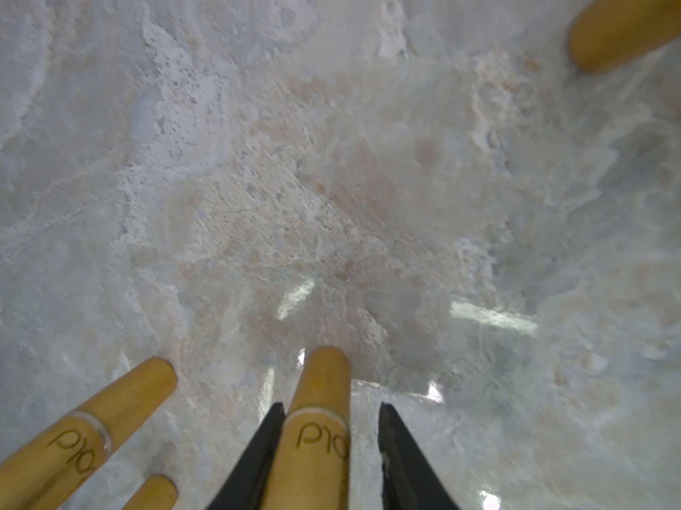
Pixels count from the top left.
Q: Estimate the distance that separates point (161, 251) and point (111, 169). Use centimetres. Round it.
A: Around 3 centimetres
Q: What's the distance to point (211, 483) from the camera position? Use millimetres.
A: Around 131 millimetres
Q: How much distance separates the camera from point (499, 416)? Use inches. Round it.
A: Around 4 inches
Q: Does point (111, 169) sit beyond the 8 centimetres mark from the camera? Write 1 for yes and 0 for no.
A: 1
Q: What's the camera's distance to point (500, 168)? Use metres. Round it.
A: Around 0.09 metres
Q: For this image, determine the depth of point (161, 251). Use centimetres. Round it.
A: Around 11 centimetres
